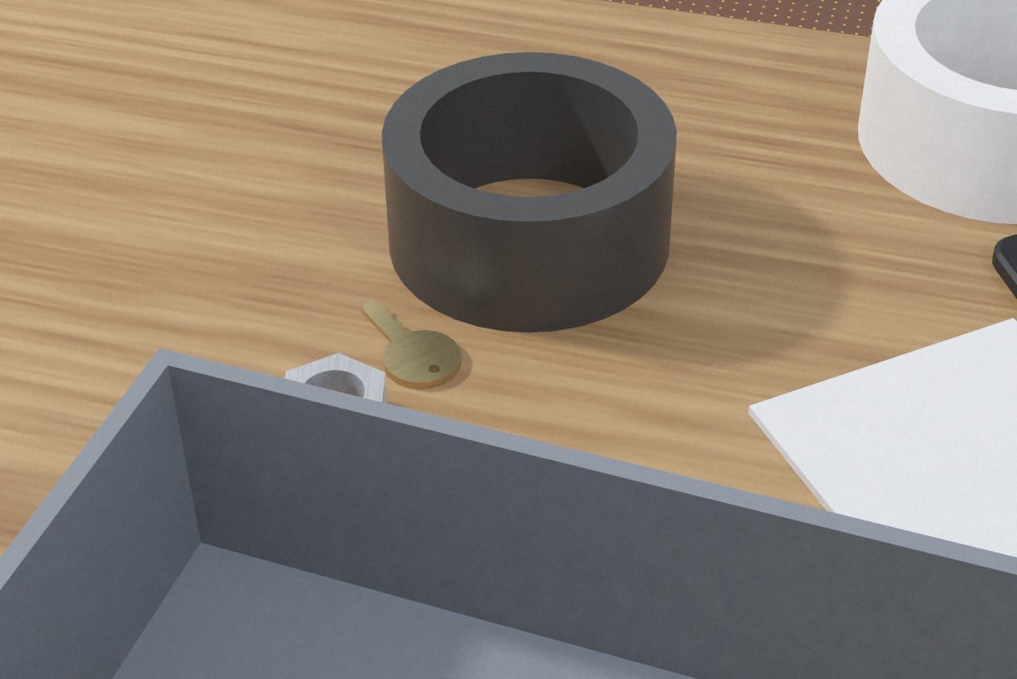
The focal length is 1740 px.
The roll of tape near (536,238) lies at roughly 0.573m from the camera.
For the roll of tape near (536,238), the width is 0.098m.
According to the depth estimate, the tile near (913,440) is 0.554m from the camera.
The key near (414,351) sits 0.588m from the camera.
